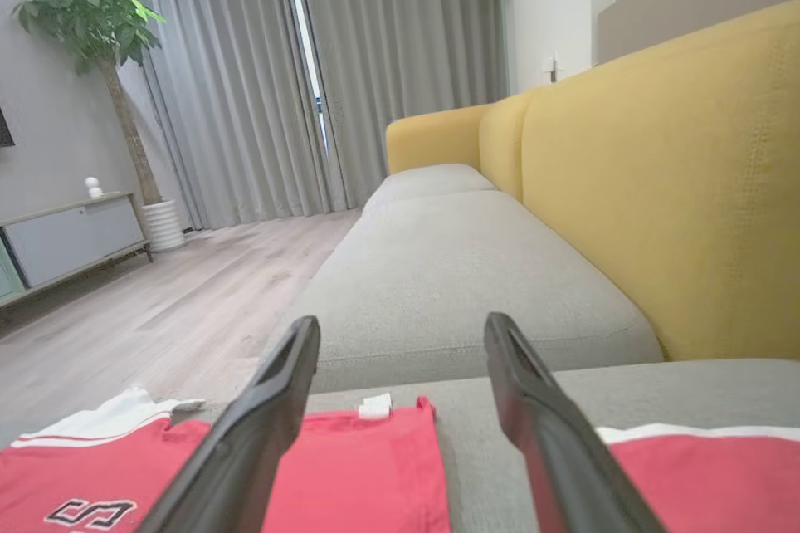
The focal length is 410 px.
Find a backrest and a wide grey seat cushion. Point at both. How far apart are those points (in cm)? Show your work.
Backrest: at (726, 151), depth ≈ 41.0 cm
Wide grey seat cushion: at (453, 256), depth ≈ 73.3 cm
Gap in the image plane ≈ 25.1 cm
Depth gap = 73.3 − 41.0 = 32.3 cm
Total distance = √(gap in the image plane² + depth gap²) = √(25.1² + 32.3²) = 40.9 cm
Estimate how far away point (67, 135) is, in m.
2.573
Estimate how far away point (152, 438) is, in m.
0.345
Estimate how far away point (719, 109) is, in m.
0.414
